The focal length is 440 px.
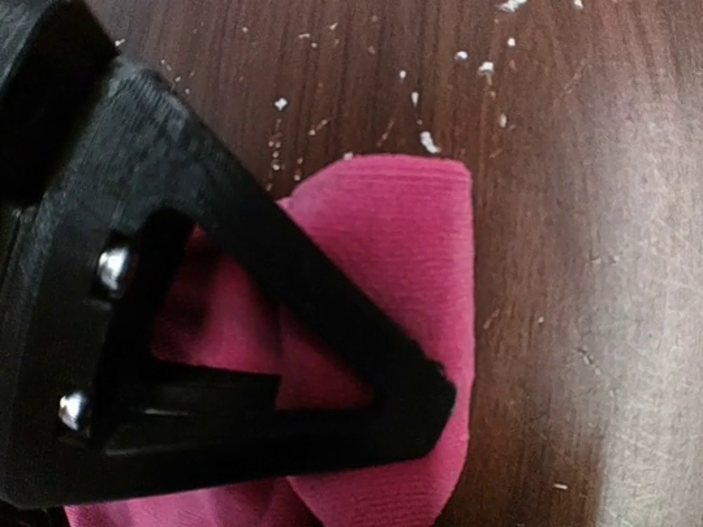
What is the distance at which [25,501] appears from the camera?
0.046 metres

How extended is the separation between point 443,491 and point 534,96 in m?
0.092

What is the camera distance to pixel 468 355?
0.087 m

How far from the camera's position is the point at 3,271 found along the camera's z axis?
0.044 metres

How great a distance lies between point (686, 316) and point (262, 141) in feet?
0.390

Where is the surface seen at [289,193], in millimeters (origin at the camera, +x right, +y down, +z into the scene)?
(-17, -19, 117)

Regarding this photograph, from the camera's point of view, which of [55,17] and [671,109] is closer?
[55,17]

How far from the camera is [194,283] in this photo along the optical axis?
10.2cm

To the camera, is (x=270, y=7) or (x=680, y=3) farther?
(x=270, y=7)

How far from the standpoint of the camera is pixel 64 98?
4.0cm

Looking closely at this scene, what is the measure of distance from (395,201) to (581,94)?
5.5 centimetres

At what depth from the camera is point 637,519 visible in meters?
0.076

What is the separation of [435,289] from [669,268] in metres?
0.055

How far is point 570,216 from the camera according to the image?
8.9 cm

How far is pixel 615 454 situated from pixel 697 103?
0.283 ft

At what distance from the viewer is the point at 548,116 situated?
0.092 metres

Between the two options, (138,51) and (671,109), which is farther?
(138,51)

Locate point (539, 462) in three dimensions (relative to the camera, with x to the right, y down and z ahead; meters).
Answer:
(0.043, 0.046, 0.087)

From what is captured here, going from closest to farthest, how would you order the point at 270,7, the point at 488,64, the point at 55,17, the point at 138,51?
the point at 55,17 < the point at 488,64 < the point at 270,7 < the point at 138,51

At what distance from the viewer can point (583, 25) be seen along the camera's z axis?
9.0 centimetres

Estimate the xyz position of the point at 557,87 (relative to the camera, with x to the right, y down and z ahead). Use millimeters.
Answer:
(49, -43, 92)

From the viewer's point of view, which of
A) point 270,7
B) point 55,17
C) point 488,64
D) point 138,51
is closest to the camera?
point 55,17
